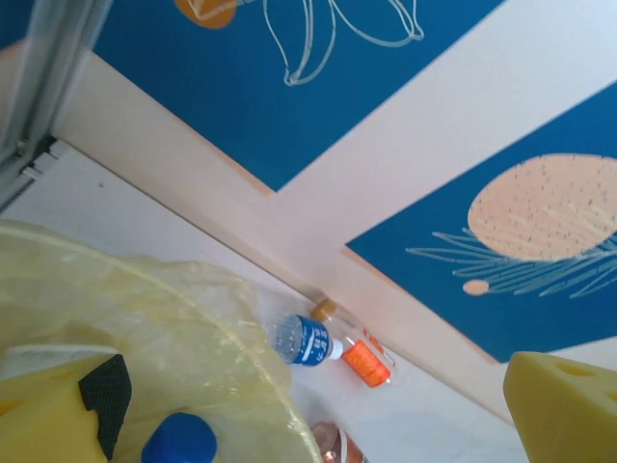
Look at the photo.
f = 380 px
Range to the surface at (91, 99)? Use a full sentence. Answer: The distance between the camera and the surface at (91, 99) comes out to 43.0 cm.
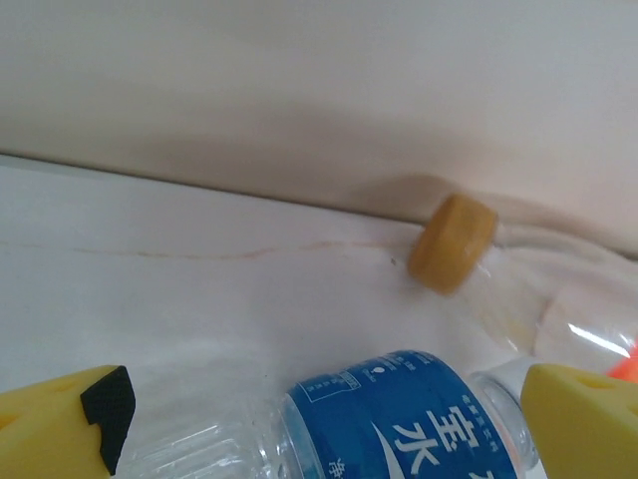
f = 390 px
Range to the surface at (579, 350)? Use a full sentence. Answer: The distance between the camera and the surface at (579, 350) comes out to 18.5 cm.
